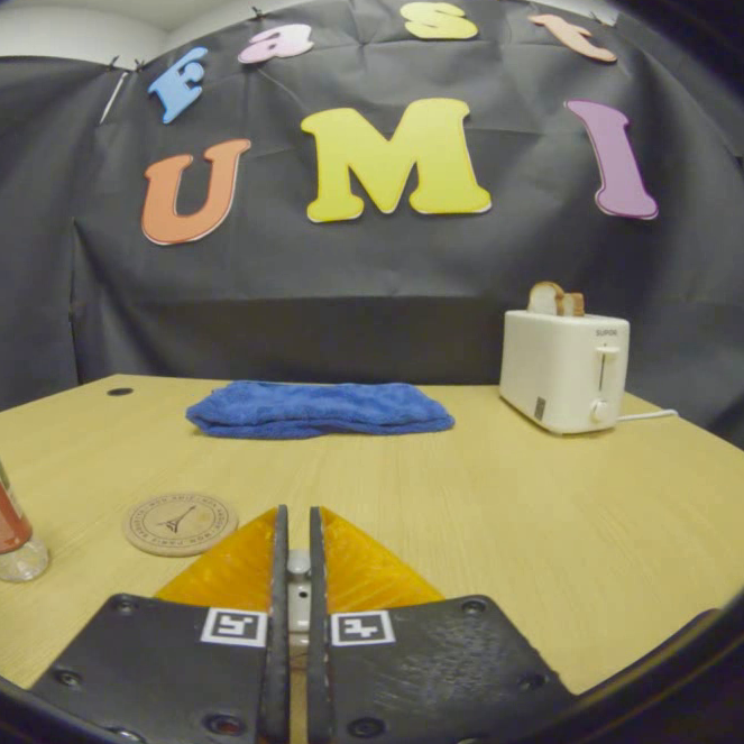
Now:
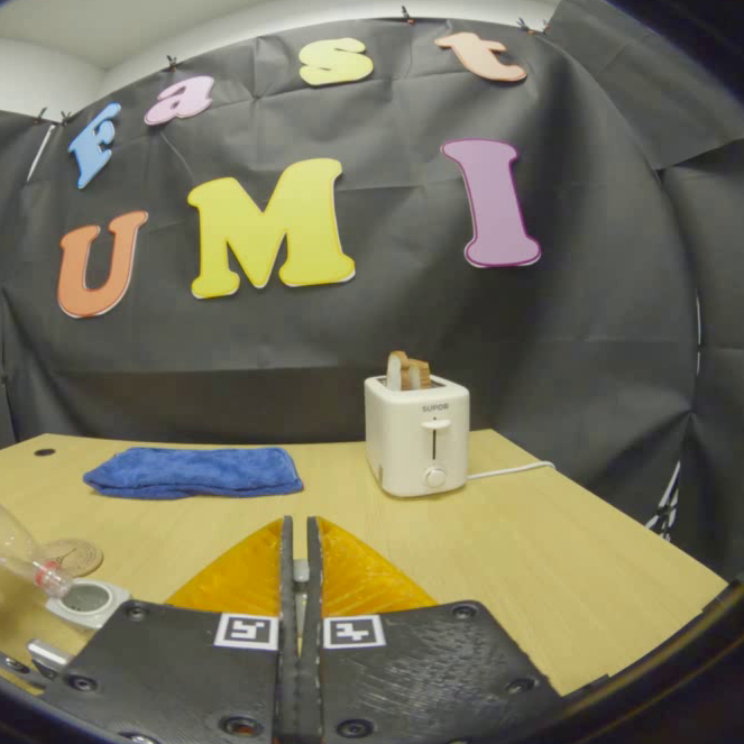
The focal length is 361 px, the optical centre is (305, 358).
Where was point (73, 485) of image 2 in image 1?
[168, 424]
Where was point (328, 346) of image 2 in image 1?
[464, 276]
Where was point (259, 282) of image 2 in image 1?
[387, 207]
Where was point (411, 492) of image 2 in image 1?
[573, 427]
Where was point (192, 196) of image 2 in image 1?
[306, 124]
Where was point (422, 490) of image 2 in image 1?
[585, 426]
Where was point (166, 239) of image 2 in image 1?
[274, 165]
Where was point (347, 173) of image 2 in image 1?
[474, 114]
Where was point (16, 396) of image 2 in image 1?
[83, 335]
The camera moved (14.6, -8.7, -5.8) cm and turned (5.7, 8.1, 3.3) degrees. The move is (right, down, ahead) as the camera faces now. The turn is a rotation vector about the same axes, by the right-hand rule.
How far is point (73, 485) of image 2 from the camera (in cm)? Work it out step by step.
In image 1: (168, 424)
Lens distortion: too large to triangulate
Estimated depth: about 51.2 cm
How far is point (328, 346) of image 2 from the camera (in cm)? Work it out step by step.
In image 1: (464, 276)
Lens distortion: too large to triangulate
Estimated depth: about 69.0 cm
